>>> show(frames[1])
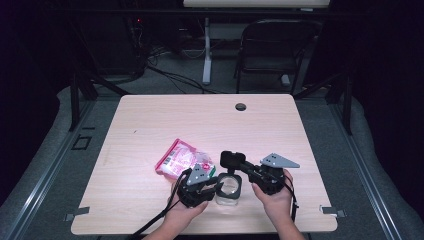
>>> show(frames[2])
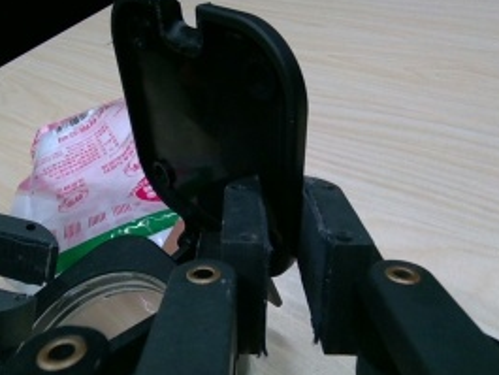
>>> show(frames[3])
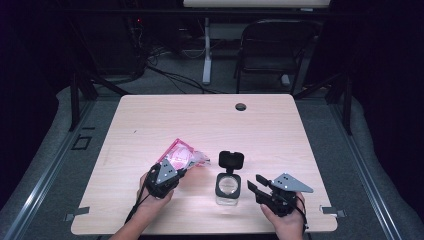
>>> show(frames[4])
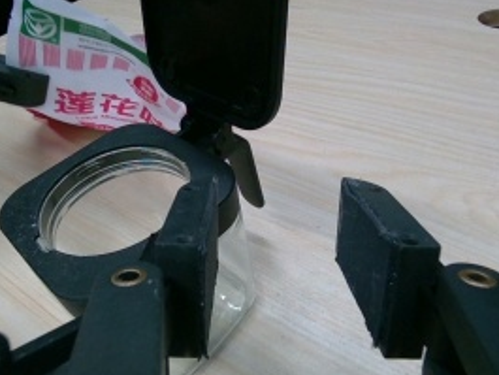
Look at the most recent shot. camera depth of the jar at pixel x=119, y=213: 26.0cm
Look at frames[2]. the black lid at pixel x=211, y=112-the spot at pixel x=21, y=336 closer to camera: the black lid at pixel x=211, y=112
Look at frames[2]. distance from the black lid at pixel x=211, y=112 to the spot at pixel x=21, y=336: 9.2cm
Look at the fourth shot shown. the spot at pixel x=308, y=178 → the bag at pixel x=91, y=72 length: 15.6cm
